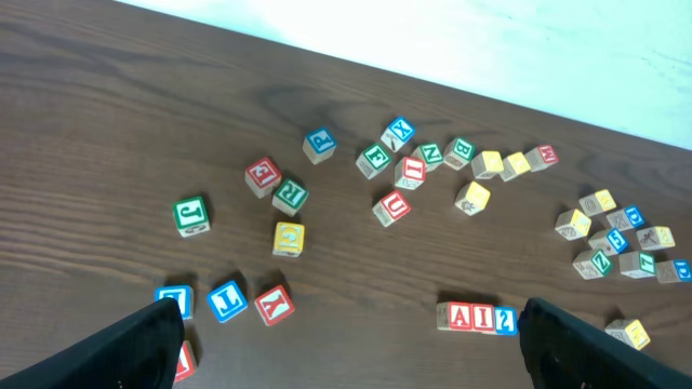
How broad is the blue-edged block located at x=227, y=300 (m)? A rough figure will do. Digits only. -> 0.03
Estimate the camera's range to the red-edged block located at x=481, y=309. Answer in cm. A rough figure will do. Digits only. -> 41
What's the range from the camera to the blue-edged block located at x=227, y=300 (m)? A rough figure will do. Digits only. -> 0.34
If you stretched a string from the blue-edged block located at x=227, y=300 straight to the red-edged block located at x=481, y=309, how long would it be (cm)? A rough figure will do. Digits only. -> 28
